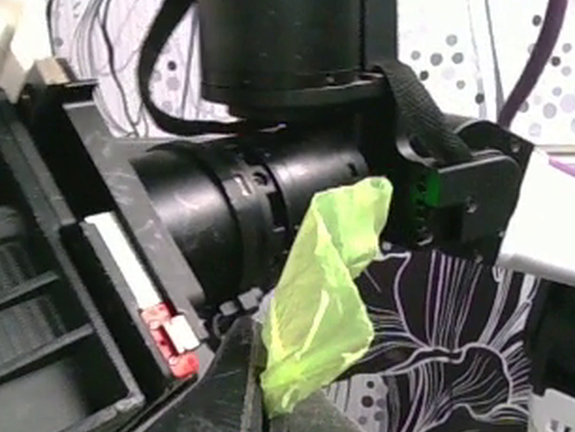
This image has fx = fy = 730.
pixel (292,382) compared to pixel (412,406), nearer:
pixel (292,382)
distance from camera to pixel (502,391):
0.83 metres
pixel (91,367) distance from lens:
0.16 metres
